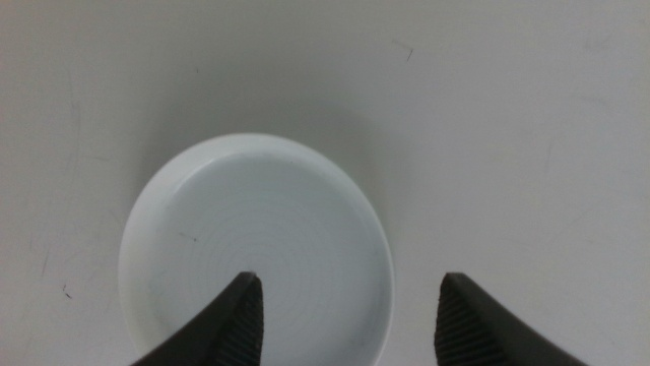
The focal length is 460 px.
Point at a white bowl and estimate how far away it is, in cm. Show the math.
Location: (249, 206)
Opposite edges: (124, 236), (390, 262)
Apparent size = sqrt((390 - 124)**2 + (262 - 236)**2) = 267 px
Physical size ~ 17.1 cm
Depth = focal length * physical size / apparent size = 460 * 17.1 / 267 = 29.5 cm
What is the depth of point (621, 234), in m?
0.267
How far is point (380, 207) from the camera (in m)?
0.298
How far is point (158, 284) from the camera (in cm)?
30.8
